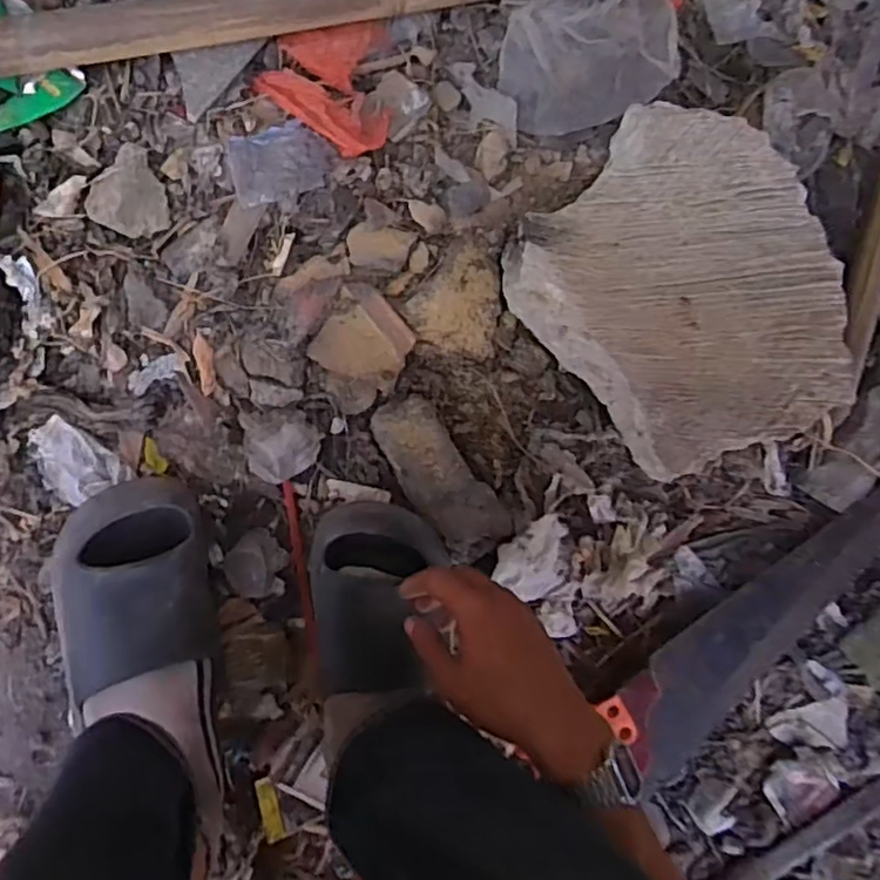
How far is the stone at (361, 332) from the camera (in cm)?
63.3
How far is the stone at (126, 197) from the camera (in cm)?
61.4
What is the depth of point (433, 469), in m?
0.62
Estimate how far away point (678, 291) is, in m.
0.60
